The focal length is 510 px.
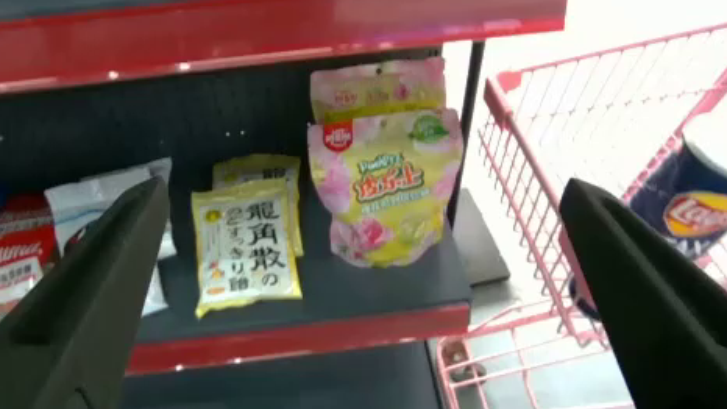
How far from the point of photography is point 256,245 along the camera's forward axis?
25.59 inches

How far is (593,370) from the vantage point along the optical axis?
113.2cm

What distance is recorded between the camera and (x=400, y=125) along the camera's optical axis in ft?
1.88

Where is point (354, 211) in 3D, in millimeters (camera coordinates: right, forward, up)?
(-13, 595, -9)

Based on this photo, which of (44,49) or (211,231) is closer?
(44,49)

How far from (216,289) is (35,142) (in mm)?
357

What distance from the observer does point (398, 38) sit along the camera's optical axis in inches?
12.44

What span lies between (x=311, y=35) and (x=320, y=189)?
291 millimetres

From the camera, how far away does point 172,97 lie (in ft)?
2.23

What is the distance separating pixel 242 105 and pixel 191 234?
0.639 ft

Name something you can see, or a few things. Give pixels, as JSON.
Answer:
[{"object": "pink cart", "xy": [535, 199]}]

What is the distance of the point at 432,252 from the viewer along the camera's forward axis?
678 millimetres

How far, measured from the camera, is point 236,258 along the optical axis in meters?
0.64

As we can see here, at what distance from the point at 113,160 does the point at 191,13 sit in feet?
1.74

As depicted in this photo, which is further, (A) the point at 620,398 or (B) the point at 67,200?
(A) the point at 620,398

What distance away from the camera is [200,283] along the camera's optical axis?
0.62m

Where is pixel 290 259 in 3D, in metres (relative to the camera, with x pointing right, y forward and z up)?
(-0.095, 0.645, -0.071)

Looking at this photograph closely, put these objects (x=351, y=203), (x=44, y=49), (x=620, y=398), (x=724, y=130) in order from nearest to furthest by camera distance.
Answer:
(x=44, y=49) → (x=724, y=130) → (x=351, y=203) → (x=620, y=398)
